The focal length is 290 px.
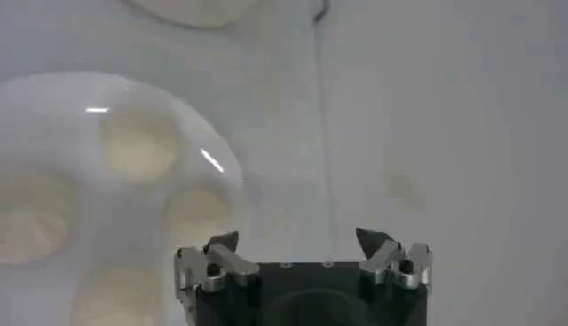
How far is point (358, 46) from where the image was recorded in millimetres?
483

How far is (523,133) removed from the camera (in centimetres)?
30.8

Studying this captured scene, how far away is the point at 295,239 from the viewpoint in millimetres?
459

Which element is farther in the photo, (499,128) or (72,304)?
(499,128)

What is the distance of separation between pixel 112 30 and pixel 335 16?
0.373 m

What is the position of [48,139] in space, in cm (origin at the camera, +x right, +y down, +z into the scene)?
(-22.8, -2.7, 27.4)

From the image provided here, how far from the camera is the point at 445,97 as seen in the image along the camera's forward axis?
371 millimetres

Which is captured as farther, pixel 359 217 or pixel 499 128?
pixel 359 217

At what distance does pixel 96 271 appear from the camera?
28.1cm

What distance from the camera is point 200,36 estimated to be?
41.9 centimetres

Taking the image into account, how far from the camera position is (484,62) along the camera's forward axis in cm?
34.0

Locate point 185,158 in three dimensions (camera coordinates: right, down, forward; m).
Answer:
(-0.123, -0.011, 0.356)

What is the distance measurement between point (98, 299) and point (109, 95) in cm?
20.8

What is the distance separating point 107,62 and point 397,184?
1.325 feet

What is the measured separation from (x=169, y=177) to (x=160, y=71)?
14.0 centimetres

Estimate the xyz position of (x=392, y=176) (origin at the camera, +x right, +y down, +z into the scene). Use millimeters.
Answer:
(156, 14, 423)

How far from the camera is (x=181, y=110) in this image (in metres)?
0.350

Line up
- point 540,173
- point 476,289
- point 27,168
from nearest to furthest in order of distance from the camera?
point 27,168
point 540,173
point 476,289

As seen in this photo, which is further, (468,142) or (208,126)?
(208,126)

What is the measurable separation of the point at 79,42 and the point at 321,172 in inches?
15.37

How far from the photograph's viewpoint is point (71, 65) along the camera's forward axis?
0.306 metres

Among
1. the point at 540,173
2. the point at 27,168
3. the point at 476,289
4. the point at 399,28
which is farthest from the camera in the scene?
the point at 399,28

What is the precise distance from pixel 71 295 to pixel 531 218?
46.2 cm
